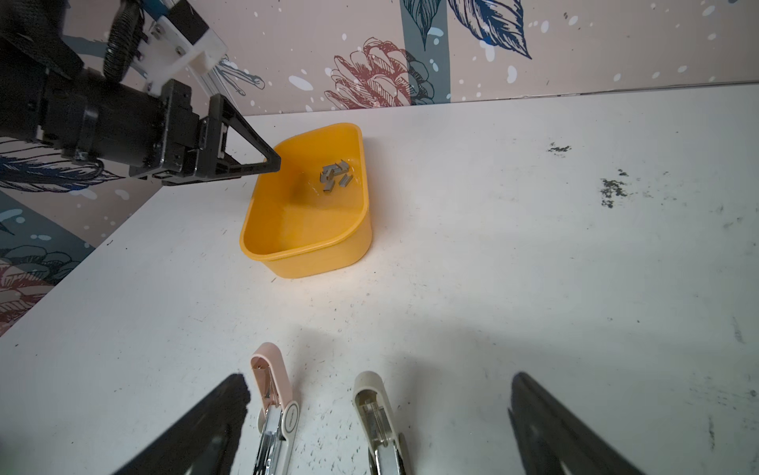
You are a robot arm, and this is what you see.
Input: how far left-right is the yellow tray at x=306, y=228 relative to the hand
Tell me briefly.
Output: Close to 4.0in to the left.
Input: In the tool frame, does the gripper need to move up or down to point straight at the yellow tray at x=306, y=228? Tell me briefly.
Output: Go down.
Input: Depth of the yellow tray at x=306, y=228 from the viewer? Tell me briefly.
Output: 15.7in or so.
